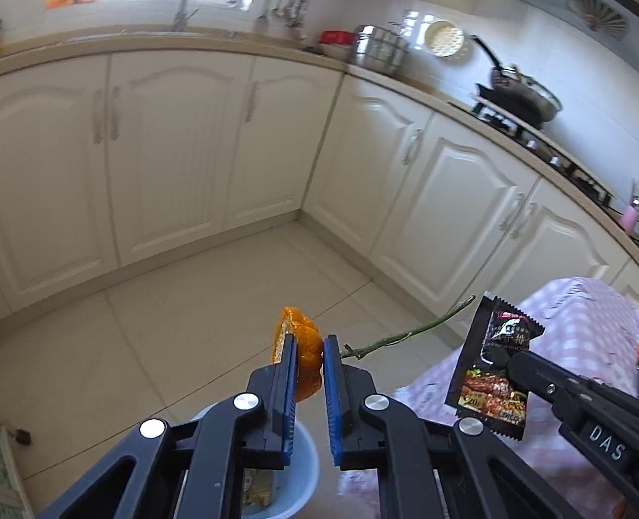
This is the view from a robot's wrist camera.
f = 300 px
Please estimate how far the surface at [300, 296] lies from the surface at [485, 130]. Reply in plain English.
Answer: Straight-line distance, the surface at [300, 296] to the surface at [485, 130]: 862 mm.
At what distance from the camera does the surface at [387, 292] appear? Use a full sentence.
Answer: From the viewpoint of this photo, the surface at [387, 292] is 1271 mm away.
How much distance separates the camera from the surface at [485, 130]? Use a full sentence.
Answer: The surface at [485, 130] sits 782 mm from the camera.
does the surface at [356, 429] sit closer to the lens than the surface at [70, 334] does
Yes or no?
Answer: Yes
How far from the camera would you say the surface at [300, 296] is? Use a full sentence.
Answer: The surface at [300, 296] appears at a camera distance of 1122 mm.
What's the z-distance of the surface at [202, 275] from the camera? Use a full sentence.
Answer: The distance from the camera to the surface at [202, 275] is 1047 mm.
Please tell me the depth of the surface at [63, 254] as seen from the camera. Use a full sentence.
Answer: The surface at [63, 254] sits 643 mm from the camera.
